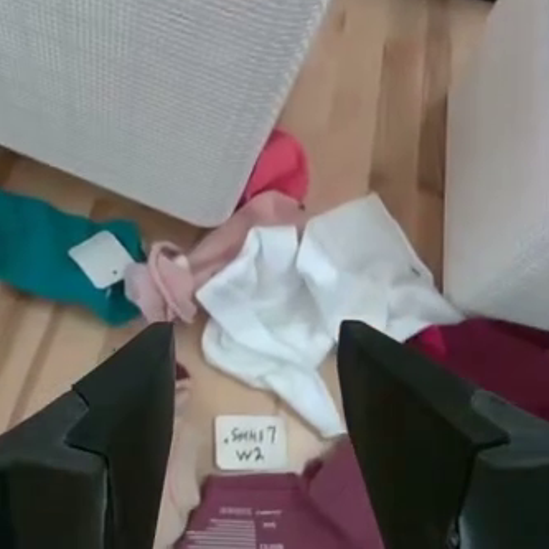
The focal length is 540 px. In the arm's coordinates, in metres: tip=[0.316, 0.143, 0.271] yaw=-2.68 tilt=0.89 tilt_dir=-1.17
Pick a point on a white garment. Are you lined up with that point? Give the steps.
White garment: at (295, 286)
Spot straight below the gripper: (190, 491)
Error right in the image ≈ 0.074 m
Error up in the image ≈ 0.136 m
Image right, in the arm's axes = (cos(yaw), sin(yaw)) = (cos(-2.68), sin(-2.68)) = (-0.895, -0.445)
Image up, in the arm's axes = (-sin(yaw), cos(yaw)) = (0.445, -0.895)
Move = error right × image right + error up × image up = 0.074 × (-0.895, -0.445) + 0.136 × (0.445, -0.895) = (-0.006, -0.155) m
Goal = tip + move = (0.316, 0.143) + (-0.006, -0.155) = (0.310, -0.012) m
Length of the move = √((-0.006)² + (-0.155)²) = 0.155 m
Lined up (within 0.02 m)? 0.155 ≥ 0.02, so no
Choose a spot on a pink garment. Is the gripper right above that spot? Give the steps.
Pink garment: at (164, 282)
Spot straight below the gripper: (190, 491)
Error right in the image ≈ -0.022 m
Error up in the image ≈ 0.125 m
Image right, in the arm's axes = (cos(yaw), sin(yaw)) = (cos(-2.68), sin(-2.68)) = (-0.895, -0.445)
Image up, in the arm's axes = (-sin(yaw), cos(yaw)) = (0.445, -0.895)
Move = error right × image right + error up × image up = -0.022 × (-0.895, -0.445) + 0.125 × (0.445, -0.895) = (0.075, -0.102) m
Goal = tip + move = (0.316, 0.143) + (0.075, -0.102) = (0.391, 0.041) m
Length of the move = √(0.075² + (-0.102)²) = 0.127 m
Lined up (within 0.02 m)? 0.127 ≥ 0.02, so no
